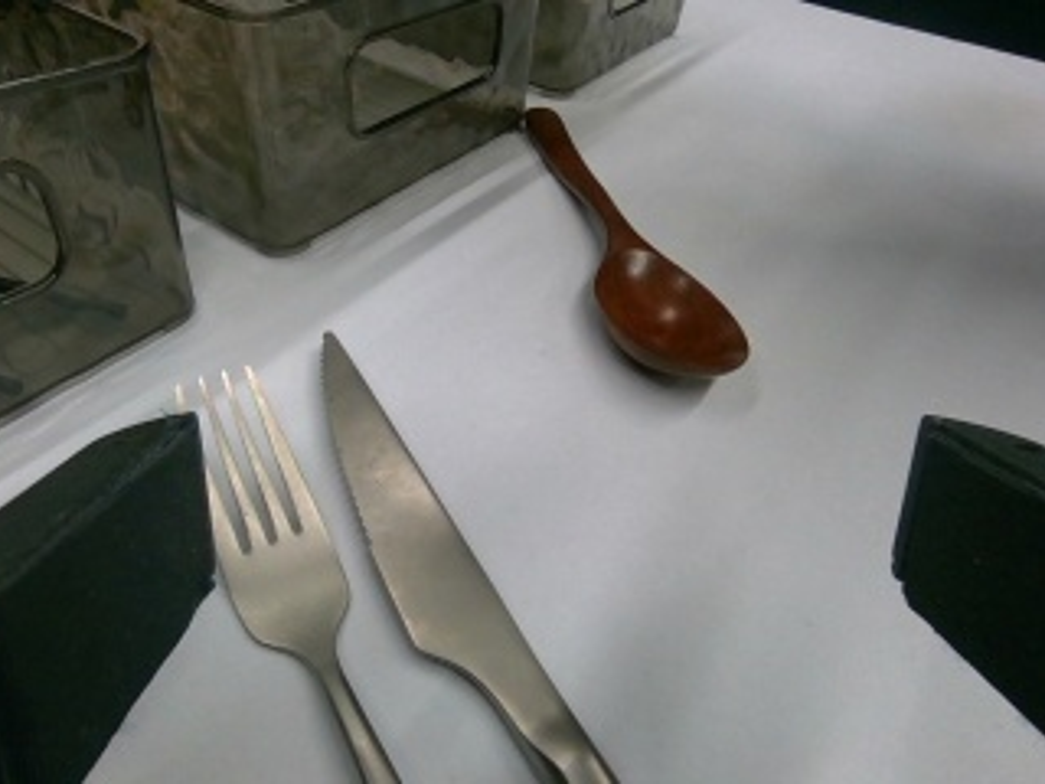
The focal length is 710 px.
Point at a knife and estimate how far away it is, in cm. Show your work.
Position in the image: (458, 625)
Opposite edges: (396, 604), (471, 557)
Apparent size = √((471 - 396)² + (604 - 557)²) = 89 px
Physical size ≈ 2.0 cm
Depth = focal length · physical size / apparent size = 710 · 2.0 / 89 = 16.0 cm
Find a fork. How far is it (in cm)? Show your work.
Position in the image: (279, 563)
Opposite edges: (233, 606), (336, 565)
Apparent size = √((336 - 233)² + (606 - 565)²) = 111 px
Physical size ≈ 2.3 cm
Depth = focal length · physical size / apparent size = 710 · 2.3 / 111 = 14.7 cm
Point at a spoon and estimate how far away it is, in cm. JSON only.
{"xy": [671, 321], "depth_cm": 20.9}
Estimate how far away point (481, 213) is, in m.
0.269
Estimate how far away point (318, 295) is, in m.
0.227
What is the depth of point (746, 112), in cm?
35.8
